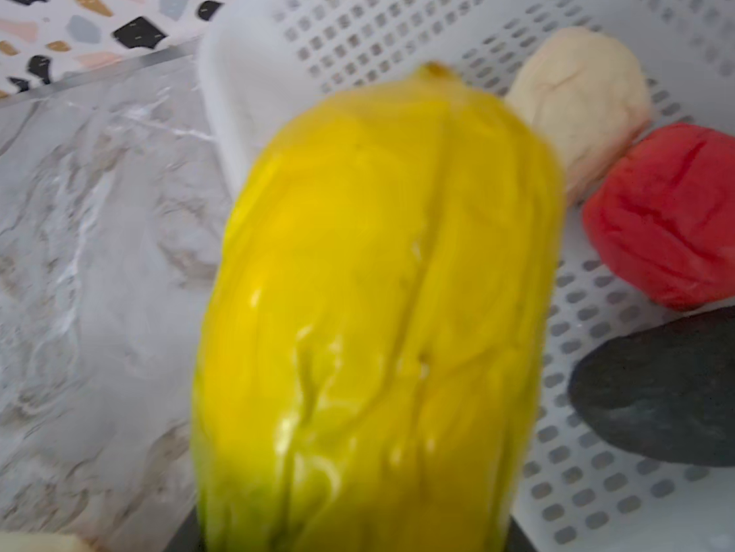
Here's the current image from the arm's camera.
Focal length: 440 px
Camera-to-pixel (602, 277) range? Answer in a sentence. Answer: The camera sees pixel (602, 277) at a depth of 23.9 cm.
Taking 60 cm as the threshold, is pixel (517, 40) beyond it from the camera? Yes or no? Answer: No
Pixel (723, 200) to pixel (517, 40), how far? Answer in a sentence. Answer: Pixel (723, 200) and pixel (517, 40) are 16.4 cm apart.
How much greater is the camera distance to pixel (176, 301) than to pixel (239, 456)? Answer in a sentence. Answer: Subtracting the depth of pixel (239, 456) from that of pixel (176, 301) gives 27.5 cm.
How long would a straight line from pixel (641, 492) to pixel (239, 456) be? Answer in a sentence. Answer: The real-world distance between pixel (641, 492) and pixel (239, 456) is approximately 22.0 cm.
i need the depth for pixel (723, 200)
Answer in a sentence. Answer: The image puts pixel (723, 200) at a depth of 17.3 cm.
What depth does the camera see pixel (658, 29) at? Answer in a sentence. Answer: From the viewpoint of this photo, pixel (658, 29) is 24.6 cm away.
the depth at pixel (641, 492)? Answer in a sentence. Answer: Pixel (641, 492) lies at roughly 21.6 cm from the camera.
